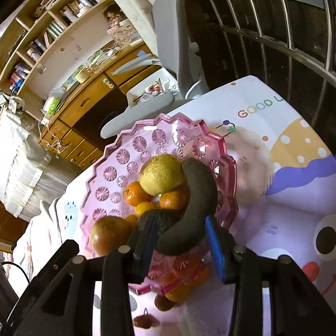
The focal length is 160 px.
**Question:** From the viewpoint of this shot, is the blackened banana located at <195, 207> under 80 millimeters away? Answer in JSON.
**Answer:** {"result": false}

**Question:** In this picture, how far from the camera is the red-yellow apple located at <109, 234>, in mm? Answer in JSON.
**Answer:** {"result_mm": 193}

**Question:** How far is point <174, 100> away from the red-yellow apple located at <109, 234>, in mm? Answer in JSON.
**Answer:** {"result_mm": 346}

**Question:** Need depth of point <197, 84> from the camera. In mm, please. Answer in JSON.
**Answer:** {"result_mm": 450}

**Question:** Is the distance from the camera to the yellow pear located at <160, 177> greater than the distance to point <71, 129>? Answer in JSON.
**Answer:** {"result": false}

